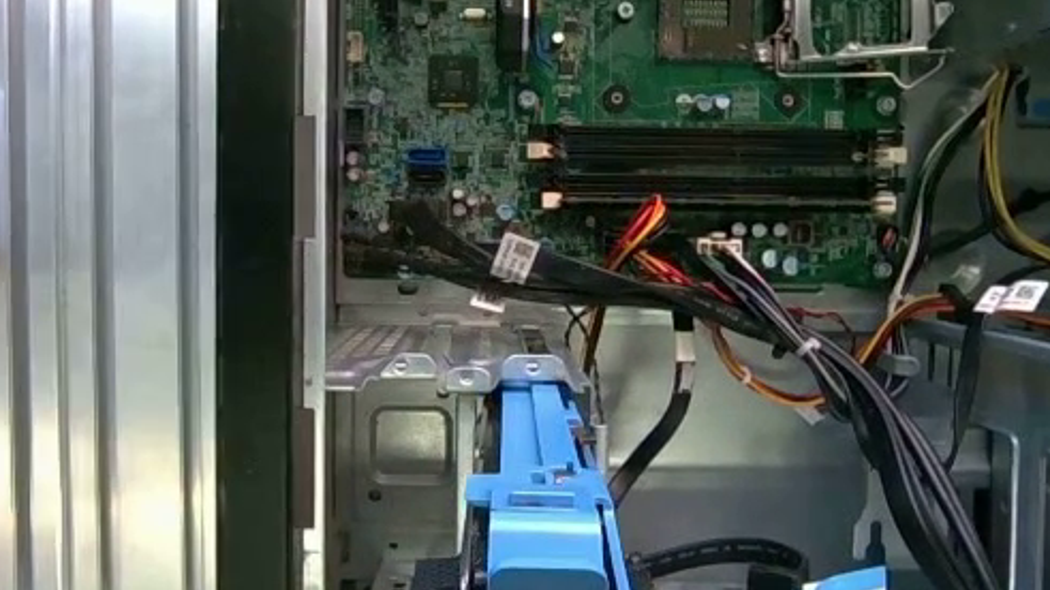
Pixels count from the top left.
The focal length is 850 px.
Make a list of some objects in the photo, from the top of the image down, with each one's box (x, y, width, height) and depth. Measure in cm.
black round object: [601, 83, 30, 30], 36.8 cm
black cable bundle: [609, 312, 86, 195], 32.8 cm
black cable bundle: [637, 537, 171, 47], 27.0 cm

